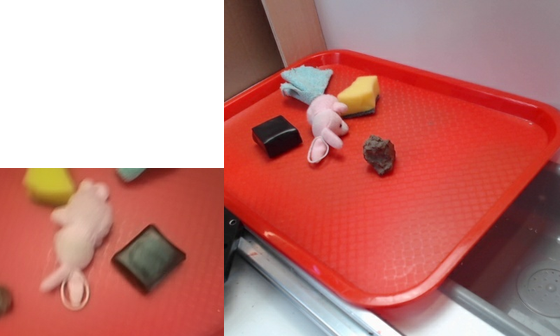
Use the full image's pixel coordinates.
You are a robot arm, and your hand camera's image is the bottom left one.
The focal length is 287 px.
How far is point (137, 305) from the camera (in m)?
0.257
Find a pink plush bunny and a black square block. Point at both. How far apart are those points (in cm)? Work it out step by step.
Pink plush bunny: at (79, 235), depth ≈ 23.8 cm
Black square block: at (149, 257), depth ≈ 23.7 cm
Difference in the image plane ≈ 6.0 cm
Depth difference = 23.8 − 23.7 = 0.1 cm
Total distance = √(difference in the image plane² + depth difference²) = √(6.0² + 0.1²) = 6.0 cm
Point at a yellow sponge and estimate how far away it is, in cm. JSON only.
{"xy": [48, 168], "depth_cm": 23.7}
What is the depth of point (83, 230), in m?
0.237
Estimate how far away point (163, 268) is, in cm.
23.6
